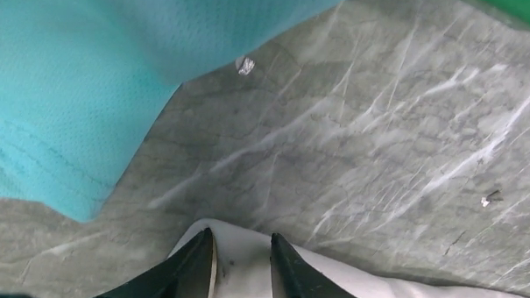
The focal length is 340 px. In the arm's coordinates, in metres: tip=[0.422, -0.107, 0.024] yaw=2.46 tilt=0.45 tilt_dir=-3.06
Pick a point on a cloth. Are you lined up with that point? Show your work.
Cloth: pixel (81, 65)
Going straight down, the gripper lands at: (239, 237)
Offset right in the image ≈ -0.046 m
Offset up in the image ≈ 0.076 m
Image right, in the arm's axes = (cos(yaw), sin(yaw)) = (cos(2.46), sin(2.46)) = (-0.777, 0.630)
Image up, in the arm's axes = (-sin(yaw), cos(yaw)) = (-0.630, -0.777)
Move = offset right × image right + offset up × image up = -0.046 × (-0.777, 0.630) + 0.076 × (-0.630, -0.777) = (-0.012, -0.088) m
New position = tip + move = (0.422, -0.107) + (-0.012, -0.088) = (0.410, -0.195) m
Length of the move = √((-0.012)² + (-0.088)²) = 0.089 m
Lined up (within 0.02 m)? 0.089 ≥ 0.02, so no
